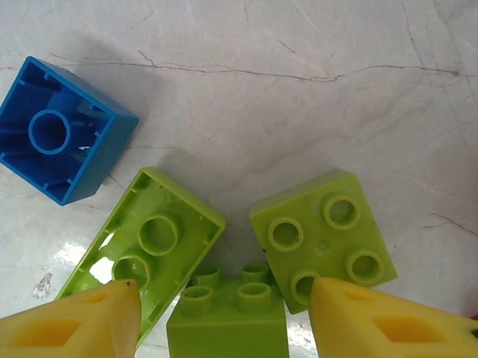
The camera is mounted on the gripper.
(1) The studs-up lime brick at x=324, y=238 is the target. How far do I shift sideways and vertically to align? I need it in centimeters. Round it. Format: JSON Positive means right and up.
Solution: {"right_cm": 3, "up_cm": 1}
(2) Can you see if the upturned lime brick at x=148, y=249 is left of the fingertips? Format: JSON
Solution: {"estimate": true}
(3) fingertips to the upturned lime brick at x=148, y=249, forward component along the gripper's axis only? I need it in centimeters. Round it. Format: JSON
Solution: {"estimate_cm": 2}
